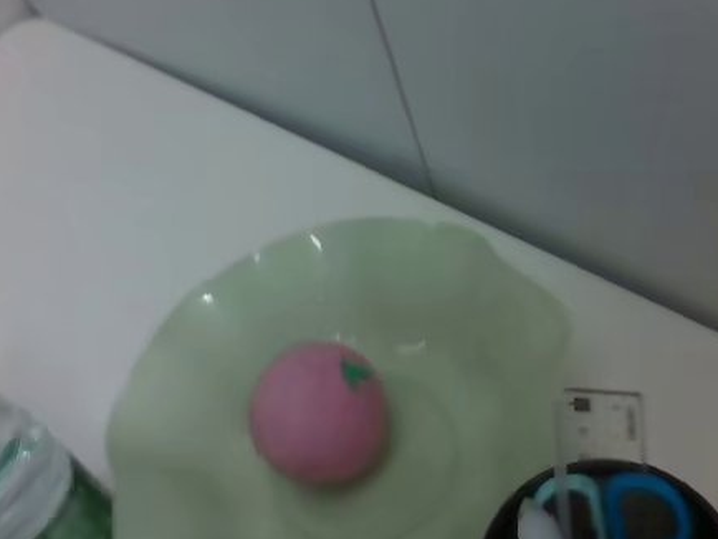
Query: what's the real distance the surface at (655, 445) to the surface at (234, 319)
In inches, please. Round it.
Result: roughly 8 inches
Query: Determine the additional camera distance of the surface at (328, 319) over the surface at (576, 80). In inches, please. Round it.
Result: roughly 4 inches
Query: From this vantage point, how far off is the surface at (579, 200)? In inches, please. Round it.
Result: roughly 19 inches
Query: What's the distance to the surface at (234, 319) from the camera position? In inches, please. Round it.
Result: roughly 20 inches
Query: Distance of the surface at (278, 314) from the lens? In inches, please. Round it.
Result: roughly 20 inches
